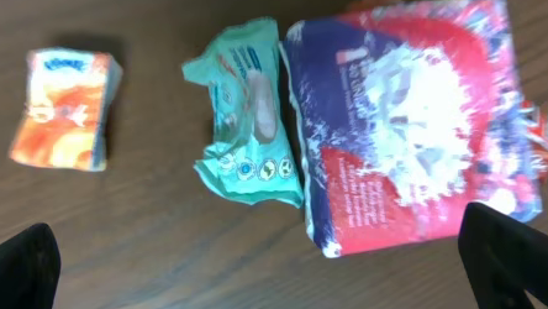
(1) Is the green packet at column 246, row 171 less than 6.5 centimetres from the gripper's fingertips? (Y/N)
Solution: N.
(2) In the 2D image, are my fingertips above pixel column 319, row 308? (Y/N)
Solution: Y.
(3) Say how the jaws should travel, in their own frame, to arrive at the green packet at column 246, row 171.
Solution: 0.1 centimetres left, 6.5 centimetres down, 12.9 centimetres forward.
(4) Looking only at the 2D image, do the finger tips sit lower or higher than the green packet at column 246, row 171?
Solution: Lower.
